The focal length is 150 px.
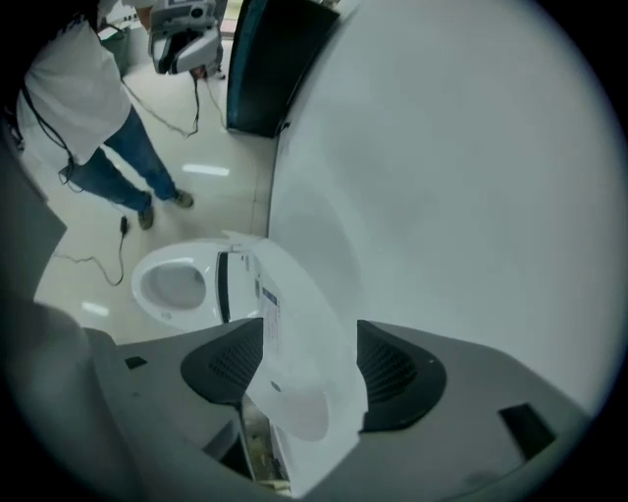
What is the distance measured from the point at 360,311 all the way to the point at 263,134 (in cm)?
141.6

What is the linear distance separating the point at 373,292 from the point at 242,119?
1.353 meters

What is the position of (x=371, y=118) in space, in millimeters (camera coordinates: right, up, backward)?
(113, 238, -204)

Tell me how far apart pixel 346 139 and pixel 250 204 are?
92.2 cm

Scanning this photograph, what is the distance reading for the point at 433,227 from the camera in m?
0.128

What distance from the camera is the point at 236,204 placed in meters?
0.989

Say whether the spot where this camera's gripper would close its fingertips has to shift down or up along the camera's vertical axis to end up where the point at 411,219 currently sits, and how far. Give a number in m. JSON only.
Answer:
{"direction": "up", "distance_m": 0.088}

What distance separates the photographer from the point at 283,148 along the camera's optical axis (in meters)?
0.832

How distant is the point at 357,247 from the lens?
0.232 meters

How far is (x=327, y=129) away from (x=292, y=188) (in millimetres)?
271

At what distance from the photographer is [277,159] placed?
95.2 cm

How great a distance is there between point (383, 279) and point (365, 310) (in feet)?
0.186

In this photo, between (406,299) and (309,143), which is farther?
(309,143)

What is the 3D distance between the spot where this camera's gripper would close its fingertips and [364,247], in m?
0.155

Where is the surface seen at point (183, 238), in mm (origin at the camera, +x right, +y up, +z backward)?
(-850, 71, -830)

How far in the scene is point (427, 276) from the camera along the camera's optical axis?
0.428 feet

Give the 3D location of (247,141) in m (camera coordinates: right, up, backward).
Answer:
(-0.509, 0.896, -1.020)

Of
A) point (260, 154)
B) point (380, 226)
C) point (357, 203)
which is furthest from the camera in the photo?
point (260, 154)

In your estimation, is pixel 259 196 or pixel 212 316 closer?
pixel 212 316

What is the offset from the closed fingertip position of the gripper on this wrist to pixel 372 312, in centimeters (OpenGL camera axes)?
(9.8, -3.7, -8.6)

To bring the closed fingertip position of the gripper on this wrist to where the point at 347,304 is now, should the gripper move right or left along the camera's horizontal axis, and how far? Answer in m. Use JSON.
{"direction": "right", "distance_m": 0.074}

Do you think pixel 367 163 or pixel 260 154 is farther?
pixel 260 154

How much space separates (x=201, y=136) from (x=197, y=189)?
0.483 meters

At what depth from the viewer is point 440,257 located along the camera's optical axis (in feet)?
0.394

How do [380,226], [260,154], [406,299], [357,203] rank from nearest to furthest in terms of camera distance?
1. [406,299]
2. [380,226]
3. [357,203]
4. [260,154]

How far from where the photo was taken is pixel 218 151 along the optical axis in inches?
36.36

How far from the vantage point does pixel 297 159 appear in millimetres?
565
